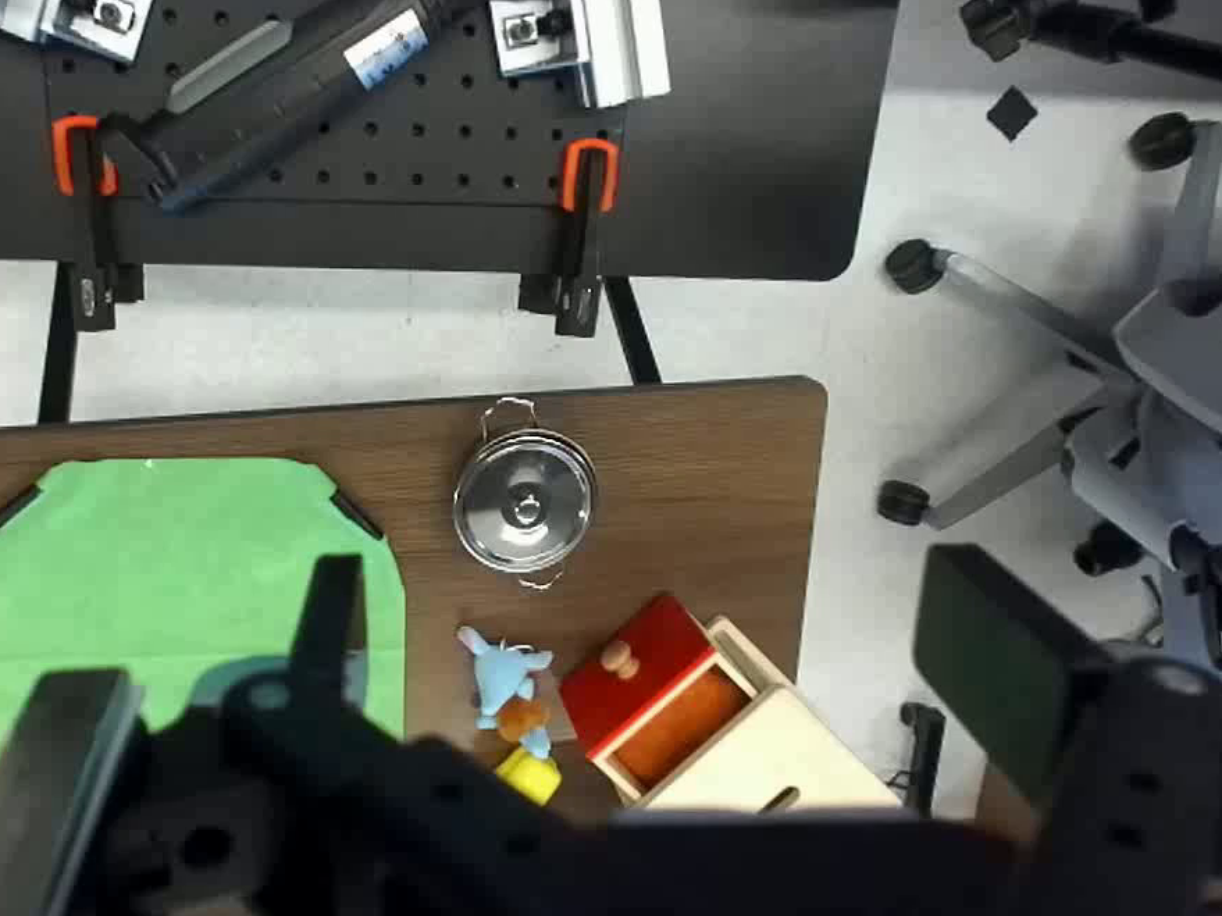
the white label near (396, 41) vs the steel pot near (526, 489) farther	The steel pot.
the steel pot near (526, 489) real width	9.2cm.
spatial distance the white label near (396, 41) to the steel pot near (526, 489)	28.3cm.
